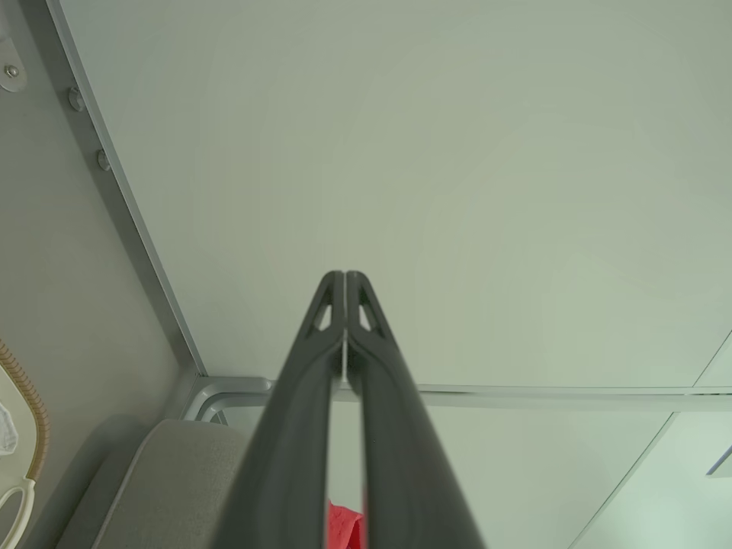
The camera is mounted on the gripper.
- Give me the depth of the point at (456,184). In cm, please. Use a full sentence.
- Relative to the camera, the point at (456,184) sits at a depth of 59.0 centimeters.
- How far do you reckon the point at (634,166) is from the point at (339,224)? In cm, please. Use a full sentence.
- As the crow flies, the point at (634,166) to the point at (339,224) is 44.8 centimeters.
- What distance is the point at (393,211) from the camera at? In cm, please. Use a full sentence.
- The point at (393,211) appears at a camera distance of 62.9 centimeters.
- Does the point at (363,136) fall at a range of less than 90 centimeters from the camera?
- Yep.
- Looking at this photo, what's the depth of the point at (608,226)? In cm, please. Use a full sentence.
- The camera sees the point at (608,226) at a depth of 60.9 centimeters.
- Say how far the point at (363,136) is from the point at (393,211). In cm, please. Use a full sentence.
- distance from the point at (363,136) to the point at (393,211) is roughly 13.6 centimeters
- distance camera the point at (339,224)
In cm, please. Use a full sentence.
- Measured from the camera, the point at (339,224) is 64.6 centimeters away.
